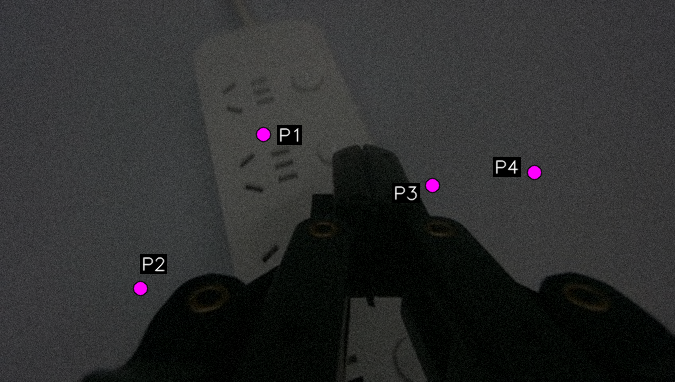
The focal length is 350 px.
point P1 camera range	15.2 cm
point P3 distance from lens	17.4 cm
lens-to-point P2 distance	15.1 cm
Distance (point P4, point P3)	5.4 cm
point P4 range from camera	17.7 cm
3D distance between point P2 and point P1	8.7 cm
